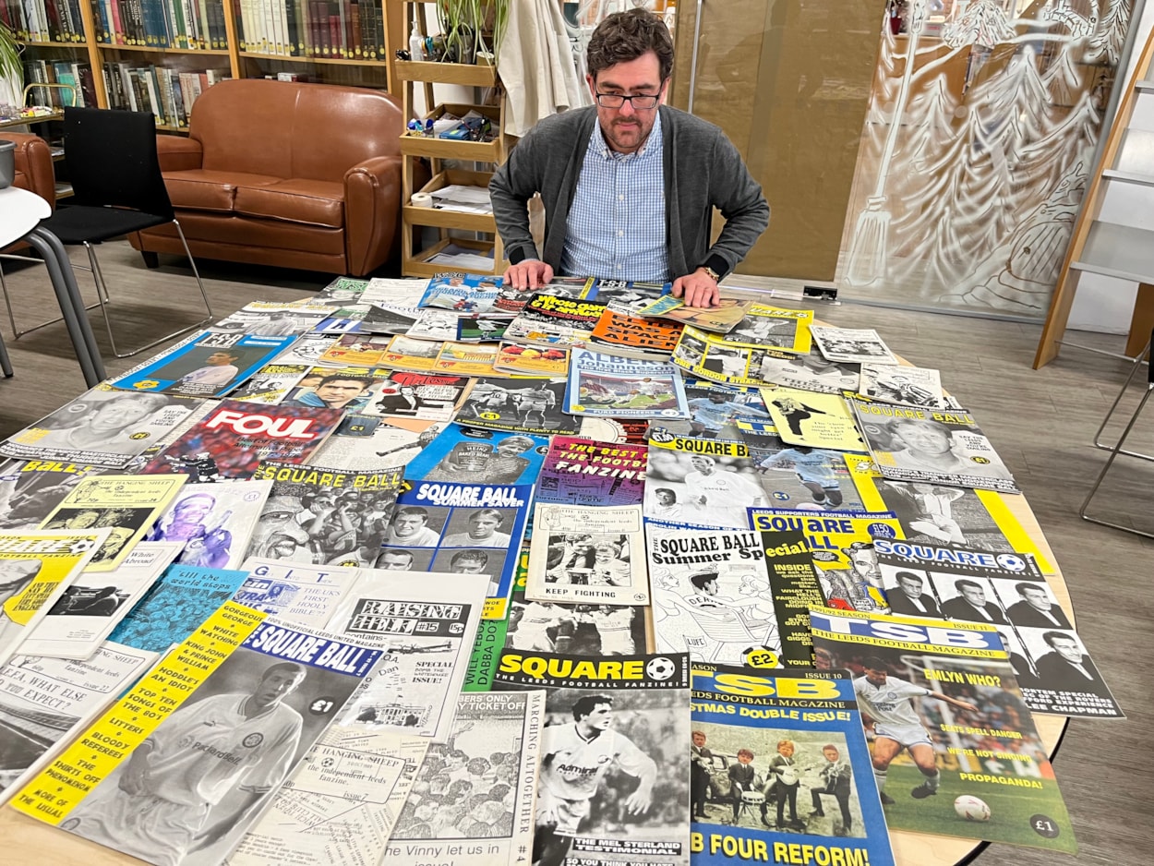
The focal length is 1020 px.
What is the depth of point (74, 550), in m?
0.894
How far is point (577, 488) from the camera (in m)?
1.023
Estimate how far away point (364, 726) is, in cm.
75.6
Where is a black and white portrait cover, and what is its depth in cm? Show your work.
Position in the image: (1005, 609)
Edge pixels: (878, 538), (1123, 716)
Apparent size = √((1123 - 878)² + (716 - 538)²) = 303 px
Physical size ≈ 26.6 cm
Depth = focal length · physical size / apparent size = 1020 · 26.6 / 303 = 89.5 cm
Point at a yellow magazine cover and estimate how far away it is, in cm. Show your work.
Position in the image: (945, 511)
Edge pixels: (850, 477), (1051, 565)
Apparent size = √((1051 - 850)² + (565 - 477)²) = 219 px
Physical size ≈ 22.1 cm
Depth = focal length · physical size / apparent size = 1020 · 22.1 / 219 = 102.9 cm
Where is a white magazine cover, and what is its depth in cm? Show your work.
Position in the image: (411, 646)
Edge pixels: (400, 730), (423, 572)
Apparent size = √((423 - 400)² + (730 - 572)²) = 160 px
Physical size ≈ 12.9 cm
Depth = focal length · physical size / apparent size = 1020 · 12.9 / 160 = 82.2 cm
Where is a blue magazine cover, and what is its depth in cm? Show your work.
Position in the image: (207, 365)
Edge pixels: (114, 386), (294, 340)
Apparent size = √((294 - 114)² + (386 - 340)²) = 186 px
Physical size ≈ 22.7 cm
Depth = focal length · physical size / apparent size = 1020 · 22.7 / 186 = 124.5 cm
